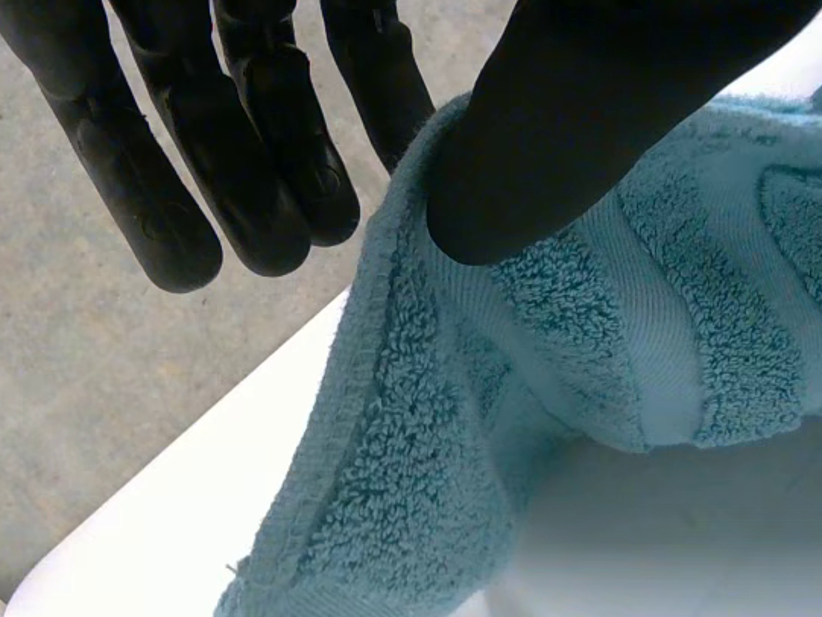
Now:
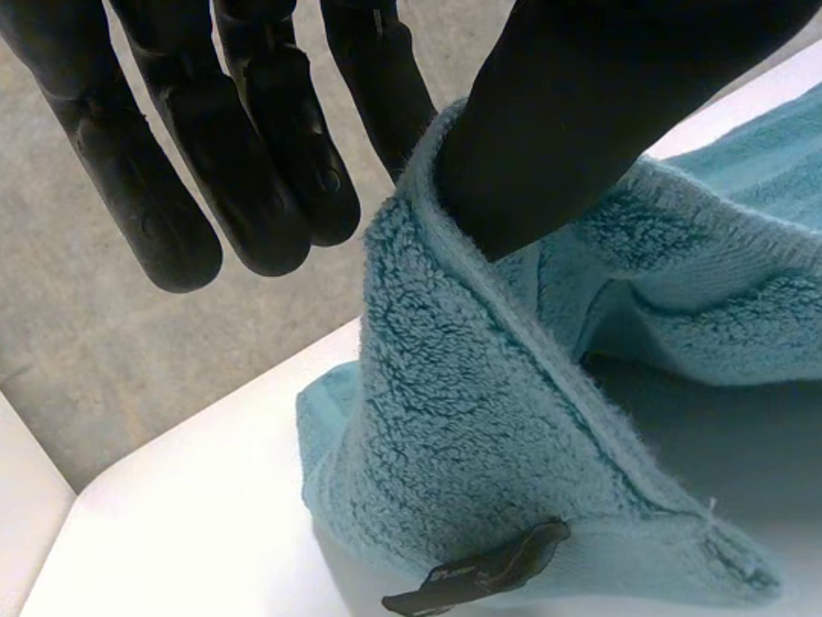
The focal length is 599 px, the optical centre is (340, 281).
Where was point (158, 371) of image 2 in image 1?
[70, 459]
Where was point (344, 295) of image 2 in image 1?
[242, 348]
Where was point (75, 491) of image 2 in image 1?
[2, 600]
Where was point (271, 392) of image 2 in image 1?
[188, 459]
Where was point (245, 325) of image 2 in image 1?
[151, 397]
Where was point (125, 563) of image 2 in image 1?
out of view
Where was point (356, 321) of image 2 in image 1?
[258, 371]
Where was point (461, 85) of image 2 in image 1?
hidden
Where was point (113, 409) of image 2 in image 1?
[29, 507]
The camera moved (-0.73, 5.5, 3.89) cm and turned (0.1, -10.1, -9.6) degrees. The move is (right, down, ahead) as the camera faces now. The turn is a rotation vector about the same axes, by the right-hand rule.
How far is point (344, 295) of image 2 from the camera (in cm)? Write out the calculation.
Same point in image 1: (242, 348)
Lens distortion: small
With the camera's turn undone = (242, 348) rotated by (-0.1, 10.1, 9.6) degrees = (338, 340)
Disparity in y = 340 - 295 = 45 px
Pixels from centre = 340 - 281 = 59 px
Depth = (focal length · move down - pixels from centre · move ahead) / disparity = (599 · 5.5 - 59 · 3.89) / 45 = (3294.5 - 229.51) / 45 = 3064.99 / 45 = 68.1 cm
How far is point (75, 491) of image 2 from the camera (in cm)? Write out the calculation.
Same point in image 1: (2, 600)
Lens distortion: small
With the camera's turn undone = (2, 600) rotated by (-0.1, 10.1, 9.6) degrees = (86, 527)
Disparity in y = 527 - 491 = 36 px
Pixels from centre = 527 - 281 = 246 px
Depth = (focal length · move down - pixels from centre · move ahead) / disparity = (599 · 5.5 - 246 · 3.89) / 36 = (3294.5 - 956.94) / 36 = 2337.56 / 36 = 64.9 cm
